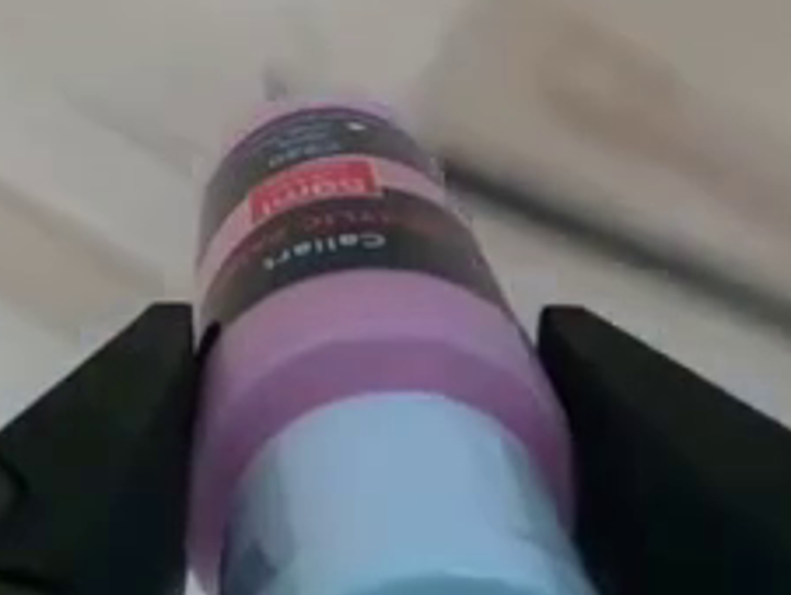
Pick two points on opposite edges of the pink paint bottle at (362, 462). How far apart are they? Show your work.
True span: about 2.9 cm
Edges: (195, 487), (565, 433)
Span in pixels = sqrt((565 - 195)^2 + (487 - 433)^2) = 374 px
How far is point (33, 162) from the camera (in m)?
0.253
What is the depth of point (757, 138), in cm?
23.6
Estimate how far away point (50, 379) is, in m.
0.263
